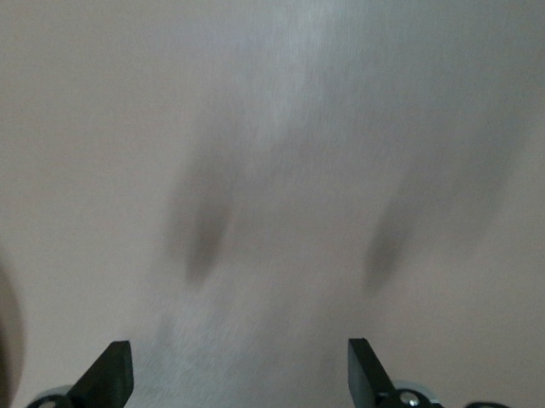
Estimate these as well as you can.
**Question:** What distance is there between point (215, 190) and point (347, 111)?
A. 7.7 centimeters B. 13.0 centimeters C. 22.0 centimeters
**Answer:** A.

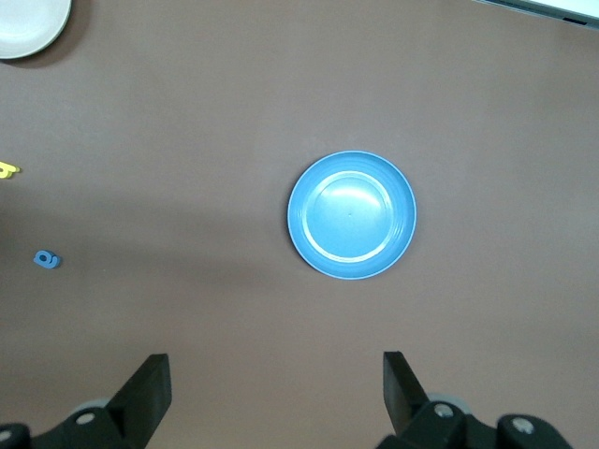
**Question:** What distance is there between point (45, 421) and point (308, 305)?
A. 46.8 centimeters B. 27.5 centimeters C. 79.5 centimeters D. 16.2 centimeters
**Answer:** A.

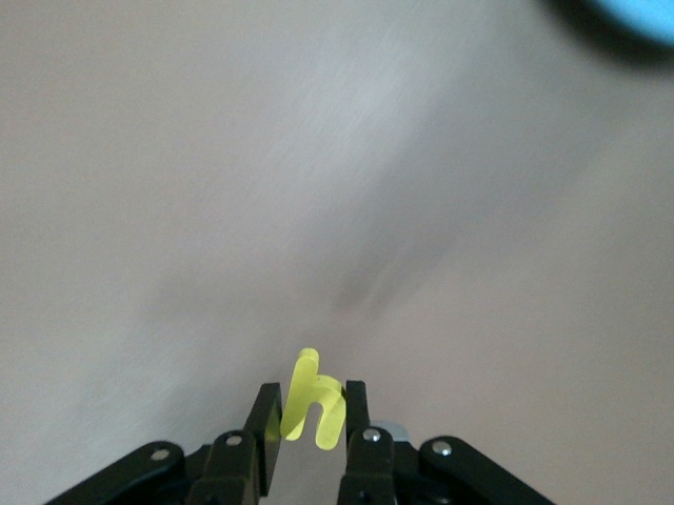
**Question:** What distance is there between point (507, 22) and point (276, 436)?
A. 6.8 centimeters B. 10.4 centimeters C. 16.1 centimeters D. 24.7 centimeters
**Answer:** D.

